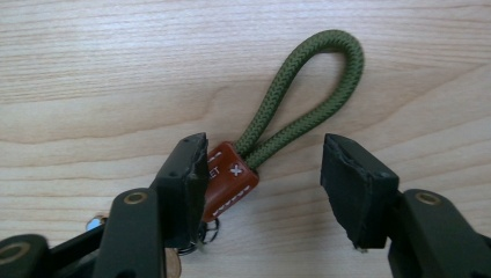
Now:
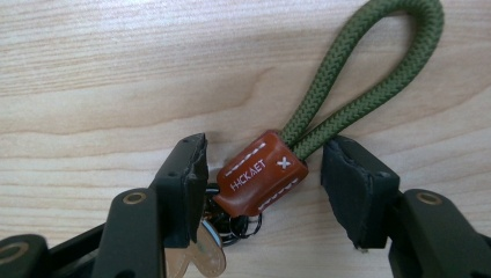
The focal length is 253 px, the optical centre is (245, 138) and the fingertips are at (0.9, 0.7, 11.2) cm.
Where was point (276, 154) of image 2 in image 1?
[230, 163]
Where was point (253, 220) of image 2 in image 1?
[212, 227]
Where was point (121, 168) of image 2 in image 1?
[85, 177]
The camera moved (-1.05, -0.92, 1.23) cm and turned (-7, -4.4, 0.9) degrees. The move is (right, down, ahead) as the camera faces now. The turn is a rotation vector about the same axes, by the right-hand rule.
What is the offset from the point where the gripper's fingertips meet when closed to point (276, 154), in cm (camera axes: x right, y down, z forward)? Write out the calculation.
Match in image 1: (230, 163)
Lens distortion: small
Corrected for the turn = (230, 163) rotated by (7, 4.4, -0.9) degrees = (250, 132)
Parallax in x = 250 - 276 = -26 px
Pixels from centre = 250 - 245 = 5 px
Depth = (focal length * move right - pixels from centre * move ahead) / parallax = (253 * (-1.05) - 5 * 1.23) / (-26) = (-265.65 - 6.15) / (-26) = -271.8 / (-26) = 10.5 cm
Right of the camera = (x - centre x) * depth / focal length = (276 - 245) * 10.5 / 253 = 1.3 cm
Down from the camera = (y - centre y) * depth / focal length = (154 - 138) * 10.5 / 253 = 0.7 cm
From the fingertips = (right, down, depth) - fingertips = (1.3, 0.7, 10.5) - (0.9, 0.7, 11.2) = (0.4, 0.0, -0.7) cm
Between the fingers? yes
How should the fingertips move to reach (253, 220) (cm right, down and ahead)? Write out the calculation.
Match in image 1: (212, 227)
Lens distortion: small
Corrected for the turn = (212, 227) rotated by (7, 4.4, -0.9) degrees = (234, 193)
Parallax in y = 193 - 220 = -27 px
Pixels from centre = 193 - 138 = 55 px
Depth = (focal length * move down - pixels from centre * move ahead) / parallax = (253 * (-0.92) - 55 * 1.23) / (-27) = (-232.76 - 67.65) / (-27) = -300.41 / (-27) = 11.1 cm
Right of the camera = (x - centre x) * depth / focal length = (253 - 245) * 11.1 / 253 = 0.4 cm
Down from the camera = (y - centre y) * depth / focal length = (220 - 138) * 11.1 / 253 = 3.6 cm
From the fingertips = (right, down, depth) - fingertips = (0.4, 3.6, 11.1) - (0.9, 0.7, 11.2) = (-0.5, 2.9, -0.1) cm
Between the fingers? no
